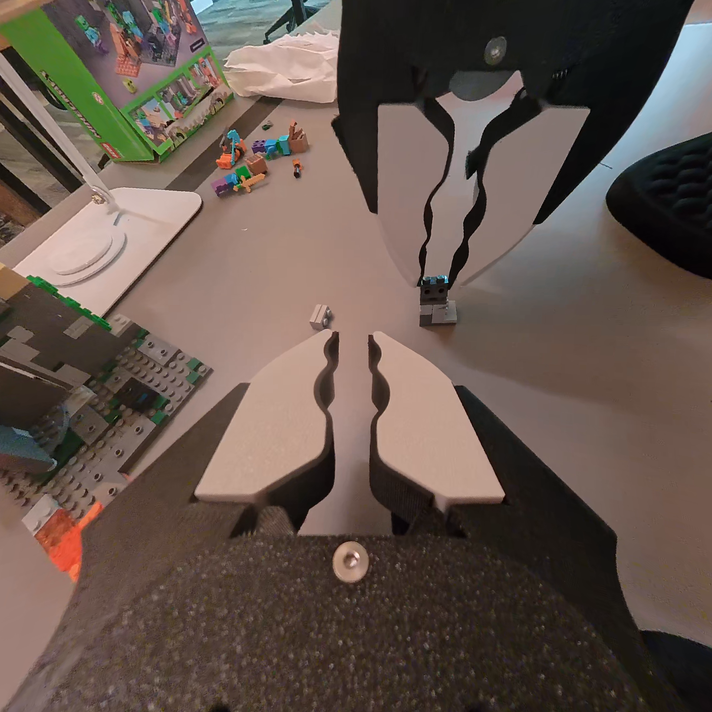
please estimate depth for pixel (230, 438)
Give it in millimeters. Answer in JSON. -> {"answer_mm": 75}
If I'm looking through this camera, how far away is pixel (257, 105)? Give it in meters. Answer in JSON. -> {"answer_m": 0.442}
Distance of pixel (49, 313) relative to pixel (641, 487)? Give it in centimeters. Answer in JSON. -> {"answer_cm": 34.2}
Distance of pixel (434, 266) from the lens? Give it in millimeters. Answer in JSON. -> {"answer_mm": 229}
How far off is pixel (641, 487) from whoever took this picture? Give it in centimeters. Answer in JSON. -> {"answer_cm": 14.0}
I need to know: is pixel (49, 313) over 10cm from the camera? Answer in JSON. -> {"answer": true}
